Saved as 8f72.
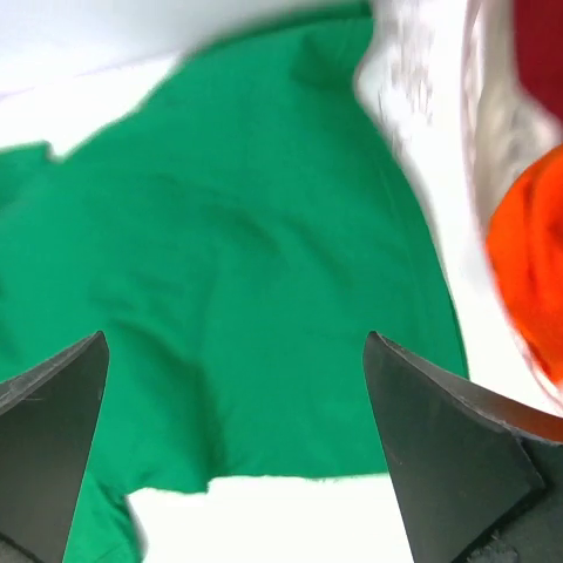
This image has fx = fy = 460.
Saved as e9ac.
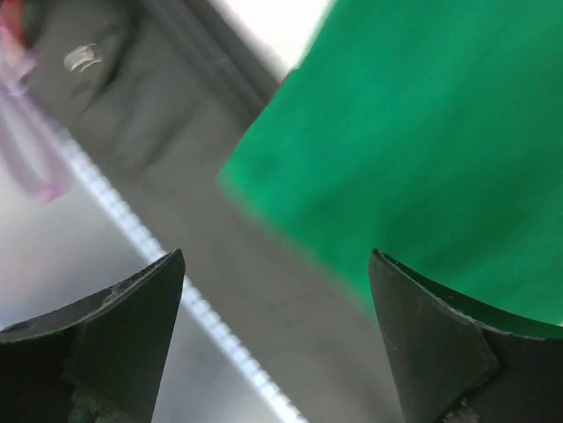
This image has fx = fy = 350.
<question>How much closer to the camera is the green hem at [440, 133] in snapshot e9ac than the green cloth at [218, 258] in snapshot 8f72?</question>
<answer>286 mm</answer>
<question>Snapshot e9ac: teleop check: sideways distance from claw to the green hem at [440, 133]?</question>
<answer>Right by 69 mm</answer>
